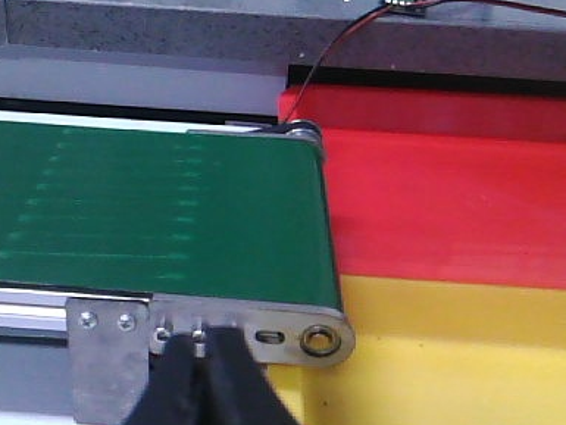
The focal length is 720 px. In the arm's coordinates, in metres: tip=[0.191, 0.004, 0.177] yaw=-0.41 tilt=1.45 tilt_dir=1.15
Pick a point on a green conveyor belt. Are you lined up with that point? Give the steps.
Green conveyor belt: at (216, 215)
Spot straight below the gripper: below the image
Offset right in the image ≈ 0.007 m
Offset up in the image ≈ 0.212 m
Image right, in the arm's axes = (cos(yaw), sin(yaw)) = (cos(-0.41), sin(-0.41)) = (0.917, -0.399)
Image up, in the arm's axes = (-sin(yaw), cos(yaw)) = (0.399, 0.917)
Move = offset right * image right + offset up * image up = 0.007 * (0.917, -0.399) + 0.212 * (0.399, 0.917) = (0.091, 0.192) m
Goal = tip + move = (0.191, 0.004) + (0.091, 0.192) = (0.282, 0.196) m
Length of the move = sqrt(0.091^2 + 0.192^2) = 0.212 m
Lined up (within 0.02 m)? 0.212 >= 0.02, so no
